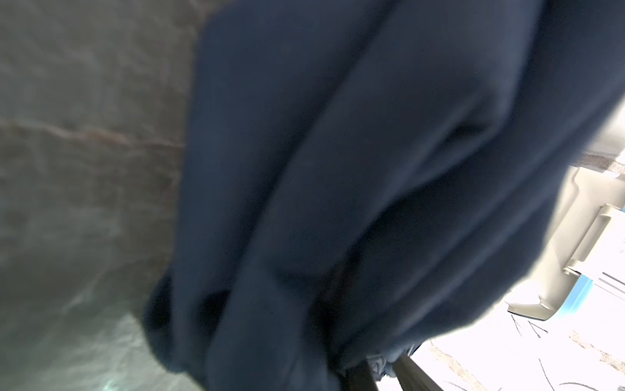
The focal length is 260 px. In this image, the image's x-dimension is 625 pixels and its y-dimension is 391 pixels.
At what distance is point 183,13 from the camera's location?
1.67 inches

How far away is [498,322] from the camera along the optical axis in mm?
737

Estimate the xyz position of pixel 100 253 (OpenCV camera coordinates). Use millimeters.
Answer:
(-38, 10, 49)

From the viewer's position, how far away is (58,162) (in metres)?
0.041

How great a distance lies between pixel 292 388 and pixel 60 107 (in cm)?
6.7

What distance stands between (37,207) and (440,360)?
3.205 feet

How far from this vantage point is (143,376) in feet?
0.229

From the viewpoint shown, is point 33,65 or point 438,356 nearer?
point 33,65

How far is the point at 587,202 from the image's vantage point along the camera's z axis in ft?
1.185

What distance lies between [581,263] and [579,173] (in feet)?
0.461

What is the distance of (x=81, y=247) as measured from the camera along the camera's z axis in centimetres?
4.7

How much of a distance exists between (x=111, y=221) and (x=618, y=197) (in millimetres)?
564

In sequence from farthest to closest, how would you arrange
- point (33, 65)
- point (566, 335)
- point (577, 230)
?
point (566, 335)
point (577, 230)
point (33, 65)

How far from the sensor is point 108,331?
0.187 feet

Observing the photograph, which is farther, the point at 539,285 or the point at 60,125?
the point at 539,285

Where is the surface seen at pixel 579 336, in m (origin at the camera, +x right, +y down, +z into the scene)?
(0.739, 0.364, 0.646)

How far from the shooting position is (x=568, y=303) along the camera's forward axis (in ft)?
1.081

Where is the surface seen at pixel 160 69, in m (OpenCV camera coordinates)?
(-0.024, -0.019, 0.044)

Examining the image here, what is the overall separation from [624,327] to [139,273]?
107.1 centimetres

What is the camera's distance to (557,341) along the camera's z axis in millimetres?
664

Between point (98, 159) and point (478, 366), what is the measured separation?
988 millimetres

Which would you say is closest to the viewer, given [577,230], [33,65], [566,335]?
[33,65]

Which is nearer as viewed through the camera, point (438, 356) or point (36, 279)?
point (36, 279)
